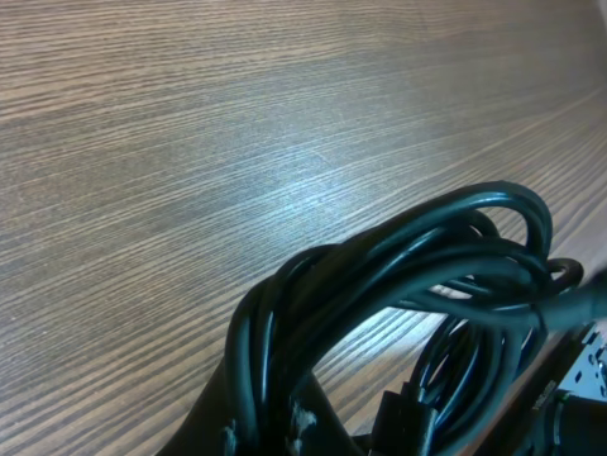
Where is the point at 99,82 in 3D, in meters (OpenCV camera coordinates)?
(-0.113, -0.080, 0.216)

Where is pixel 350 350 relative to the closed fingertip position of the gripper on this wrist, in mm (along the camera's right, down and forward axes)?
(43, 53, 200)

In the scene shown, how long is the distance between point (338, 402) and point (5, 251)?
221 millimetres

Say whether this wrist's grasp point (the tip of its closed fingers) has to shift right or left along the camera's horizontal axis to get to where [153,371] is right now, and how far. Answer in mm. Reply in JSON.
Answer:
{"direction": "left", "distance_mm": 71}

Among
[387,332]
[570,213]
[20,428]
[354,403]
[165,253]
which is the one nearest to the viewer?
[20,428]

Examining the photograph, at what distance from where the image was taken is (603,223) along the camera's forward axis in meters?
0.584

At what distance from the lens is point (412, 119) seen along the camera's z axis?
0.373 metres

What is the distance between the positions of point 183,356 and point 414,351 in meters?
0.190

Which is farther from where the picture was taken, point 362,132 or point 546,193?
point 546,193

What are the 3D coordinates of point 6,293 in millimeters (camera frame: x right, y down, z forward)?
(-138, 30, 178)

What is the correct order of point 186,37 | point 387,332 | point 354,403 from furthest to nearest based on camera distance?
point 387,332 > point 354,403 > point 186,37

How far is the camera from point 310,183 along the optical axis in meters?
0.294

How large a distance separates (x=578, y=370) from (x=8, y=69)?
531 millimetres

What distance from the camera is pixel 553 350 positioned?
44.9cm

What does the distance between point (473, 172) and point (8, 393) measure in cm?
40.8

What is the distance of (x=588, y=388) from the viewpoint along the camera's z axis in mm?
437

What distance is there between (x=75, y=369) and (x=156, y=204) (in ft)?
0.309

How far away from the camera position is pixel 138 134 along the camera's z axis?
0.739 ft

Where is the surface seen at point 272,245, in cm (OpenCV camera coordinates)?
(-2.1, 1.1, 26.9)

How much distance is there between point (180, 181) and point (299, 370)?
18.4 centimetres

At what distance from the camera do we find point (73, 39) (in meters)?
0.211

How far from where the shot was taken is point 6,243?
18.1cm

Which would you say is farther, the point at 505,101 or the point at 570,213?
the point at 570,213

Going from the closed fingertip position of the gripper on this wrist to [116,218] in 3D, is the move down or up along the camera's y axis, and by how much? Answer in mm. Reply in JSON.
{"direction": "up", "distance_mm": 39}

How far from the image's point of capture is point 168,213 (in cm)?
23.0

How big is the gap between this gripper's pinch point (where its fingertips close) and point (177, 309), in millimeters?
145

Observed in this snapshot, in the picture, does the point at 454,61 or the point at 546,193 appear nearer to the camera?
the point at 454,61
